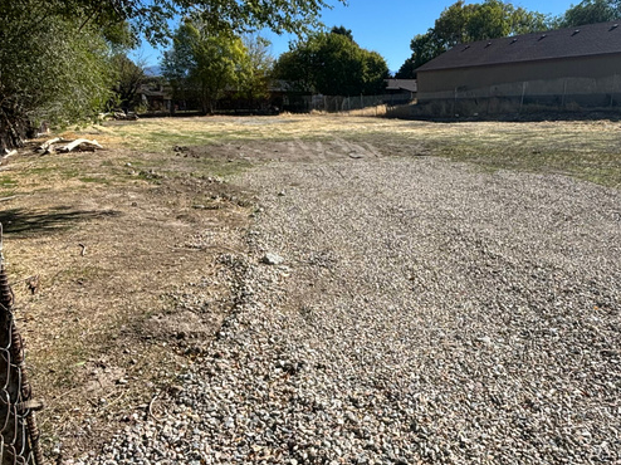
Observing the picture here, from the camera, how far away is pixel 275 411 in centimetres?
339

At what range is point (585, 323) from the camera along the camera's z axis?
13.7ft

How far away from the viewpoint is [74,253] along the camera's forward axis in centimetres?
656

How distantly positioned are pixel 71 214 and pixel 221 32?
3.54 metres

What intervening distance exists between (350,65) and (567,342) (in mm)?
46390

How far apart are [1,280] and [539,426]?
9.09 ft

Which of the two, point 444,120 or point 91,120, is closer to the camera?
point 91,120

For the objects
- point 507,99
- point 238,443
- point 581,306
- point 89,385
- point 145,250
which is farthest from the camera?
point 507,99

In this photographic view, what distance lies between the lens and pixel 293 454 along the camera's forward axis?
3.00 metres

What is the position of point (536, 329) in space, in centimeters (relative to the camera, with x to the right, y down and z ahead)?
(184, 79, 414)

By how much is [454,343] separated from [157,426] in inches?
83.6

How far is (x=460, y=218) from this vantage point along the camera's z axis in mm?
7857

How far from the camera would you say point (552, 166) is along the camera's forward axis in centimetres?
1222

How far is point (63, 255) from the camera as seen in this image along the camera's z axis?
21.2ft

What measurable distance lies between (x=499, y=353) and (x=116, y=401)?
2602 mm

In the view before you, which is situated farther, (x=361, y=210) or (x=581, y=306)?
(x=361, y=210)

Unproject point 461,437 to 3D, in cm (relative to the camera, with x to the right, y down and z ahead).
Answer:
(89, 119, 300)

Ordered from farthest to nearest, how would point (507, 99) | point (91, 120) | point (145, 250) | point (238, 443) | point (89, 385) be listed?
point (507, 99) > point (91, 120) > point (145, 250) > point (89, 385) > point (238, 443)

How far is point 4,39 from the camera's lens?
41.5 ft

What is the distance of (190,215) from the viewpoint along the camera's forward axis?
336 inches

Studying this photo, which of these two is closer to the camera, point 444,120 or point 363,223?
point 363,223

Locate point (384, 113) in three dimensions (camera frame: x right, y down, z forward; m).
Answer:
(5.49, -8.43, 38.45)

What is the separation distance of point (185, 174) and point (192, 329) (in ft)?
28.3
